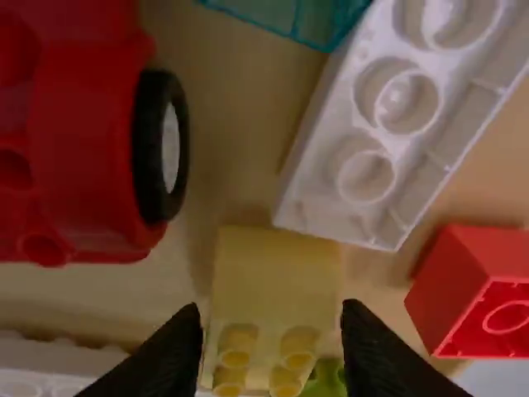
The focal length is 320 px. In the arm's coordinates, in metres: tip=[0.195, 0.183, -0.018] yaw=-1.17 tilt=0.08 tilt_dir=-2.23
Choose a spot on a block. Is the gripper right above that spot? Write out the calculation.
Block: pixel (277, 282)
Going straight down, the gripper lands at: (273, 318)
Gap right in the image ≈ 0.000 m
Gap up in the image ≈ 0.022 m
Image right, in the arm's axes = (cos(yaw), sin(yaw)) = (cos(-1.17), sin(-1.17)) = (0.390, -0.921)
Image up, in the arm's axes = (-sin(yaw), cos(yaw)) = (0.921, 0.390)
Move = gap right * image right + gap up * image up = 0.000 * (0.390, -0.921) + 0.022 * (0.921, 0.390) = (0.020, 0.009) m
Goal = tip + move = (0.195, 0.183) + (0.020, 0.009) = (0.215, 0.192) m
Distance to move = sqrt(0.020^2 + 0.009^2) = 0.022 m
Lined up (within 0.02 m)? 0.022 >= 0.02, so no
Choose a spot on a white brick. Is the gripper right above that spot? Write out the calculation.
White brick: pixel (322, 199)
Going straight down, the gripper lands at: (273, 318)
Gap right in the image ≈ 0.012 m
Gap up in the image ≈ 0.041 m
Image right, in the arm's axes = (cos(yaw), sin(yaw)) = (cos(-1.17), sin(-1.17)) = (0.390, -0.921)
Image up, in the arm's axes = (-sin(yaw), cos(yaw)) = (0.921, 0.390)
Move = gap right * image right + gap up * image up = 0.012 * (0.390, -0.921) + 0.041 * (0.921, 0.390) = (0.042, 0.005) m
Goal = tip + move = (0.195, 0.183) + (0.042, 0.005) = (0.237, 0.188) m
Distance to move = sqrt(0.042^2 + 0.005^2) = 0.042 m
Lined up (within 0.02 m)? 0.042 >= 0.02, so no
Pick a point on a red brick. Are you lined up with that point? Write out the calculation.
Red brick: pixel (446, 282)
Going straight down, the gripper lands at: (273, 318)
Gap right in the image ≈ 0.046 m
Gap up in the image ≈ 0.015 m
Image right, in the arm's axes = (cos(yaw), sin(yaw)) = (cos(-1.17), sin(-1.17)) = (0.390, -0.921)
Image up, in the arm's axes = (-sin(yaw), cos(yaw)) = (0.921, 0.390)
Move = gap right * image right + gap up * image up = 0.046 * (0.390, -0.921) + 0.015 * (0.921, 0.390) = (0.032, -0.037) m
Goal = tip + move = (0.195, 0.183) + (0.032, -0.037) = (0.227, 0.146) m
Distance to move = sqrt(0.032^2 + (-0.037)^2) = 0.049 m
Lined up (within 0.02 m)? 0.049 >= 0.02, so no
